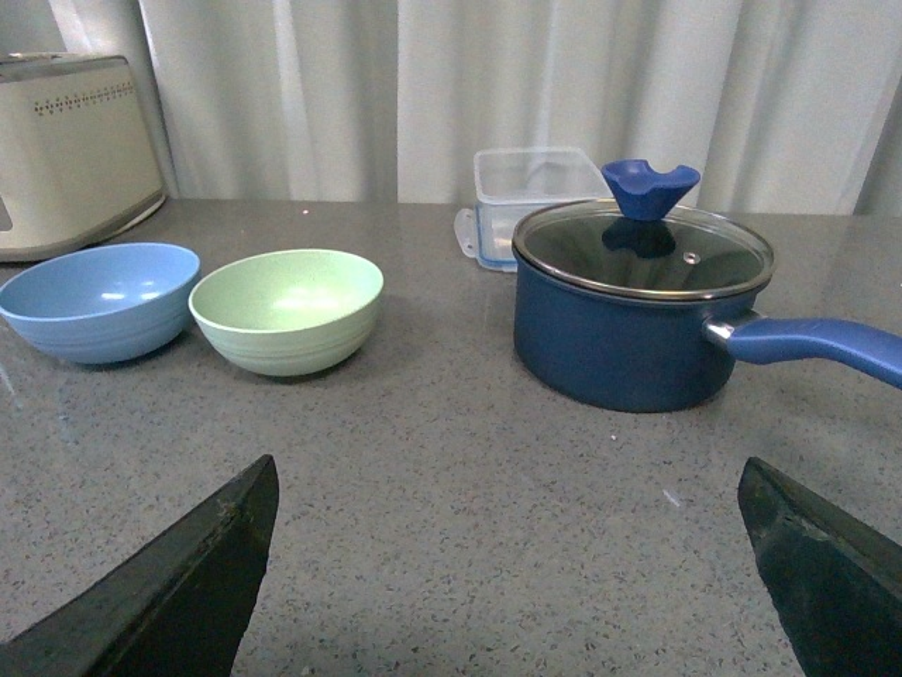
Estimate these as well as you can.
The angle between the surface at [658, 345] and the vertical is 5 deg.
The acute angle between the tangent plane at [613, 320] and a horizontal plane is 85 deg.
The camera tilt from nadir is 60 deg.
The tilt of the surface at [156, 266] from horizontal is 65 deg.
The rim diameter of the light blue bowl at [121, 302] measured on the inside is 12.8 cm.
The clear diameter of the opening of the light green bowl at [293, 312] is 12.5 cm.
